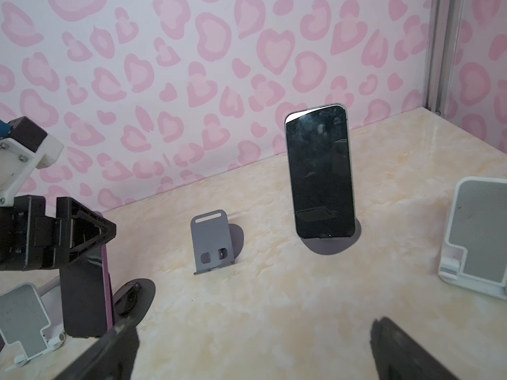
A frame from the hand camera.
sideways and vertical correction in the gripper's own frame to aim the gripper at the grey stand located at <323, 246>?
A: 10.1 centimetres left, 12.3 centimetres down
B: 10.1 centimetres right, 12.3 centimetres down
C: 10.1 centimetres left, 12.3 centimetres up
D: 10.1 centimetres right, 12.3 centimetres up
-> B
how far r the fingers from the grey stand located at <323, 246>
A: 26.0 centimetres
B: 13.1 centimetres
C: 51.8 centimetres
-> A
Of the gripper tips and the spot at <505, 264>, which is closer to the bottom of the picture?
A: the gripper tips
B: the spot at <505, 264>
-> A
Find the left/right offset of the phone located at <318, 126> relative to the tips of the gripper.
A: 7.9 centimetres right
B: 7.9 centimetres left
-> A
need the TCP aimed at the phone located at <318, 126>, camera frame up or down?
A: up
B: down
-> A
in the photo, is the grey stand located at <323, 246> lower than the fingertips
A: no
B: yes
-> A
